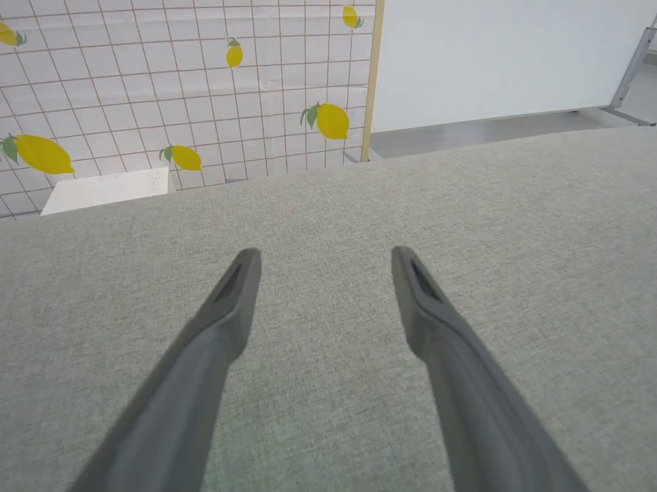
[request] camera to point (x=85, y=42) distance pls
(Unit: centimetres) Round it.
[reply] 51 centimeters
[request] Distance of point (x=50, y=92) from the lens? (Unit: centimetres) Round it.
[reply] 53 centimeters
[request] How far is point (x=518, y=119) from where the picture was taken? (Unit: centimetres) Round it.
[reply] 123 centimeters
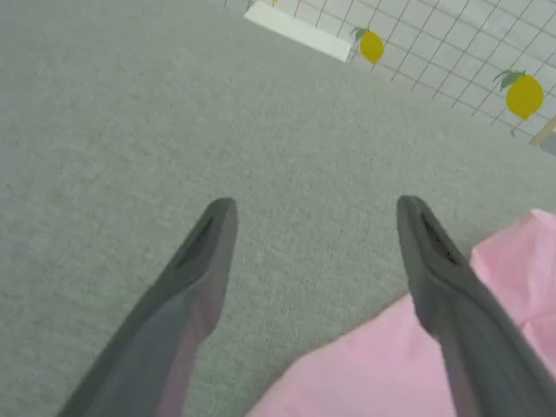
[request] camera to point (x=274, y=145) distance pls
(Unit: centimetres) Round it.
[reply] 27 centimeters
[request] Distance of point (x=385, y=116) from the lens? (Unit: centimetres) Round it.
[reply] 33 centimeters
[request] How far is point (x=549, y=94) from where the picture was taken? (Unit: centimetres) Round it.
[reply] 80 centimeters
